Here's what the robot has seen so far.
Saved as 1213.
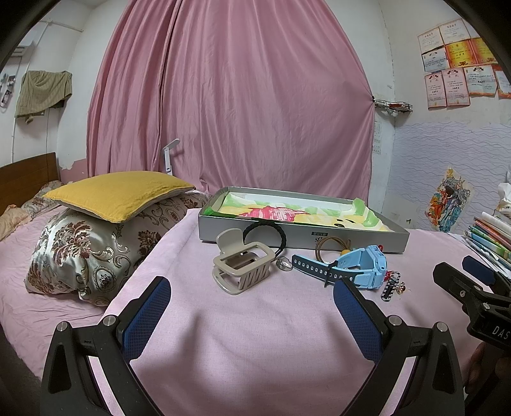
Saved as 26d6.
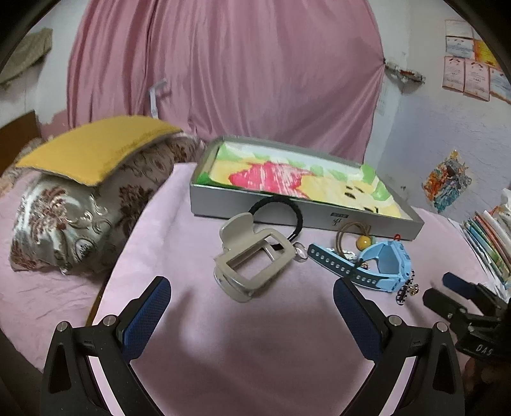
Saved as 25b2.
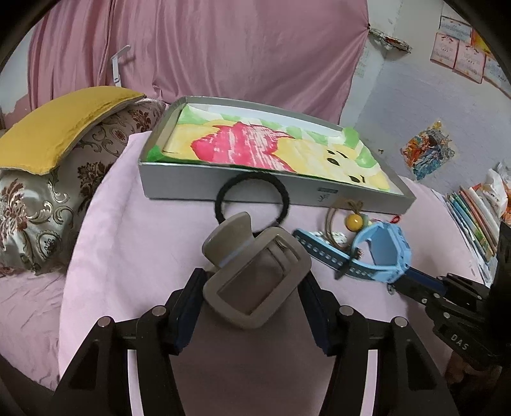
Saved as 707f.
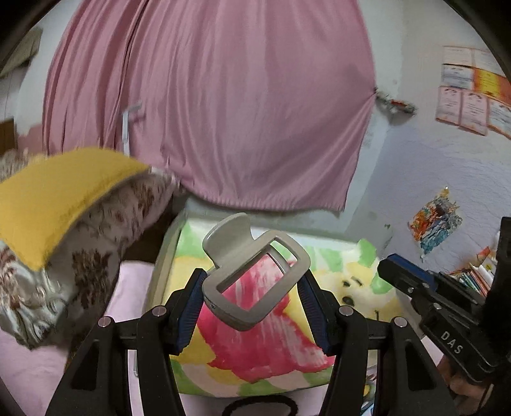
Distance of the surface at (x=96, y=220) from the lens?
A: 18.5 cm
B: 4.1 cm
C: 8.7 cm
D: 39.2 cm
D

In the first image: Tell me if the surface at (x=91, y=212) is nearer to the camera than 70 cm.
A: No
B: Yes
B

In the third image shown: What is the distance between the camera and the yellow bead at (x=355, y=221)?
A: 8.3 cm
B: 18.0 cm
B

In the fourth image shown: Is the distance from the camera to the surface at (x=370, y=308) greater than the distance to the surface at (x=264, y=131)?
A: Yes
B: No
B

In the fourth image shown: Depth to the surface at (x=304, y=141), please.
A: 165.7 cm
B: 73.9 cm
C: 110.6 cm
C

